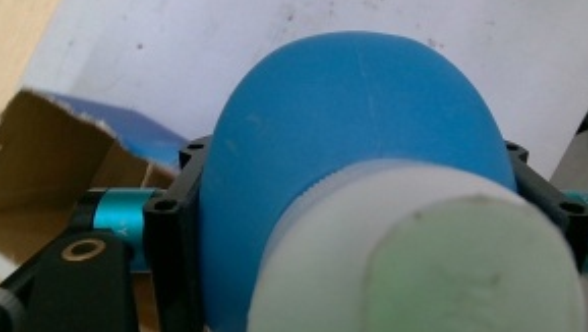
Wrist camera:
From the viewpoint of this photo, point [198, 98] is 432 mm away.
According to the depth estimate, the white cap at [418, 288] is 51 mm from the camera.
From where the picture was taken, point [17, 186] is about 329 mm away.
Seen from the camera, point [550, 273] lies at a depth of 53 mm.
